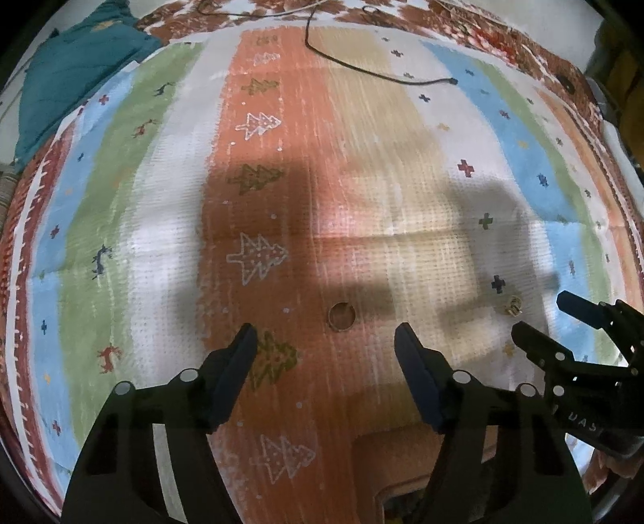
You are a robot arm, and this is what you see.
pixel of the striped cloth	169,225
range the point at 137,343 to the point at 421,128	31.4 cm
